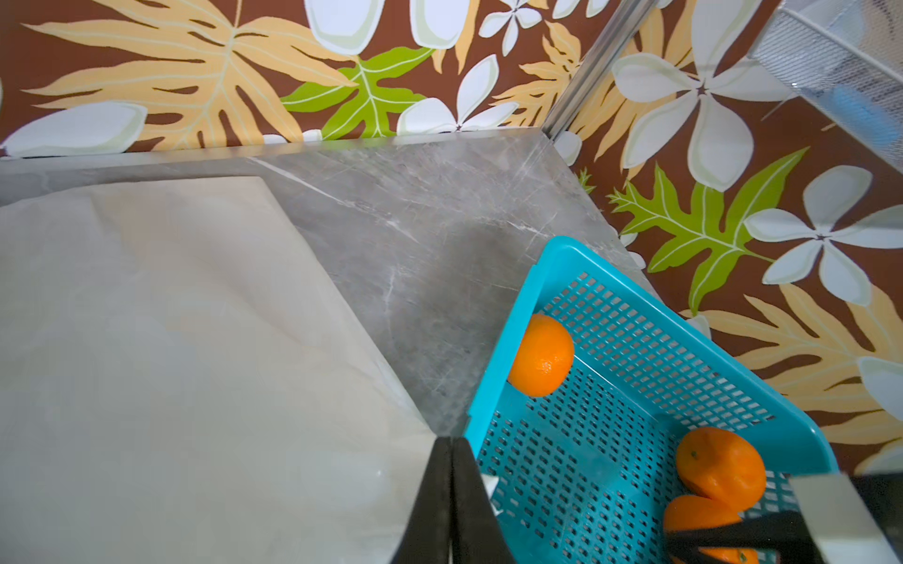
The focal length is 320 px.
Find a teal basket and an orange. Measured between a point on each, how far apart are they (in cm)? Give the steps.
Teal basket: at (578, 449), depth ≈ 32.6 cm
Orange: at (543, 359), depth ≈ 29.5 cm
Gap in the image plane ≈ 10.5 cm
Depth gap = 32.6 − 29.5 = 3.1 cm
Distance = √(gap in the image plane² + depth gap²) = √(10.5² + 3.1²) = 10.9 cm
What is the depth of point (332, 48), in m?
0.338
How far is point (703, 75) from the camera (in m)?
0.439
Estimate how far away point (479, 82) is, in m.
0.472
